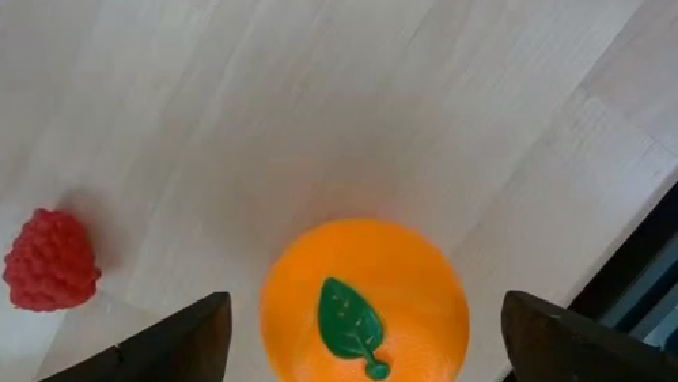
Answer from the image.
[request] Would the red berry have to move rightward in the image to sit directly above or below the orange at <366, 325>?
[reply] yes
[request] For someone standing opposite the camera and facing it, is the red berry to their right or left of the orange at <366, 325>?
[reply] right
